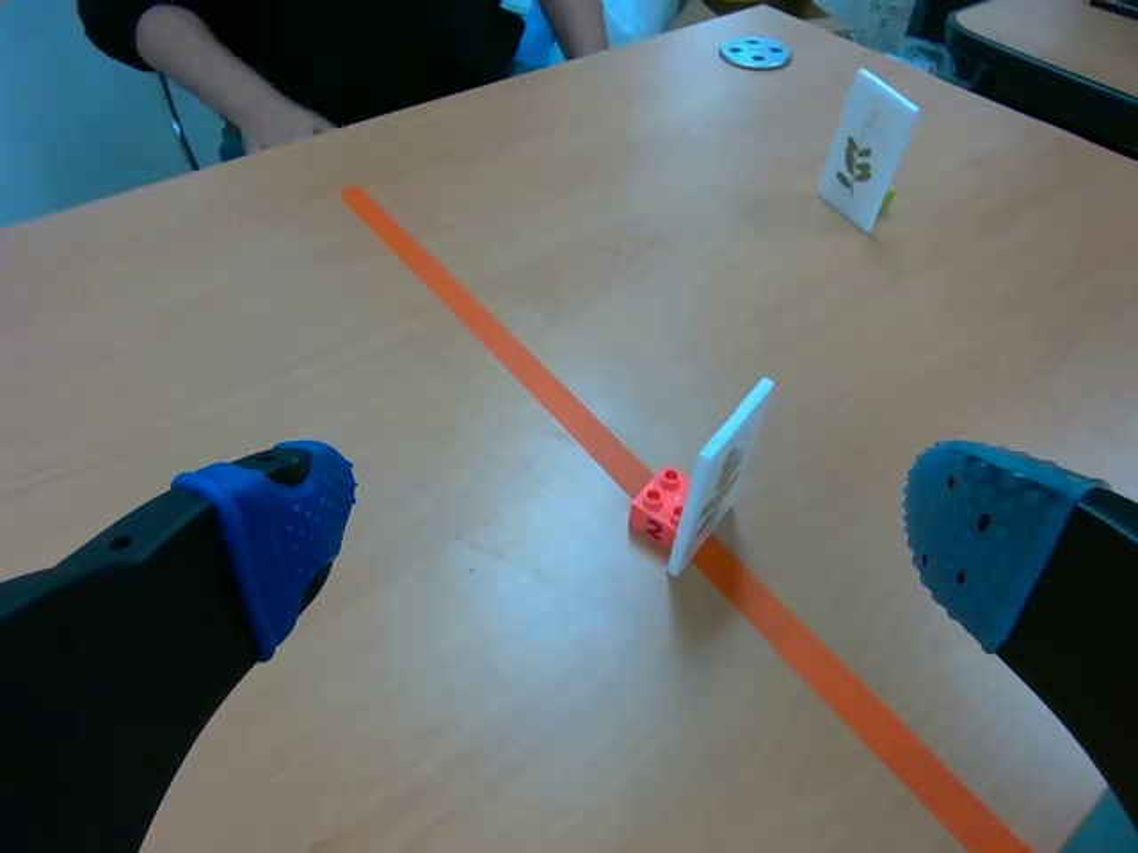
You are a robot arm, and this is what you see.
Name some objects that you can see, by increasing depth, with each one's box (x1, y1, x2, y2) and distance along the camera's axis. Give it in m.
1. orange tape strip: [343, 187, 1030, 851]; 0.284 m
2. white tile: [667, 379, 775, 576]; 0.309 m
3. red toy block: [629, 467, 690, 549]; 0.354 m
4. white tile: [818, 69, 919, 233]; 0.497 m
5. blue disc with holes: [718, 36, 793, 69]; 0.727 m

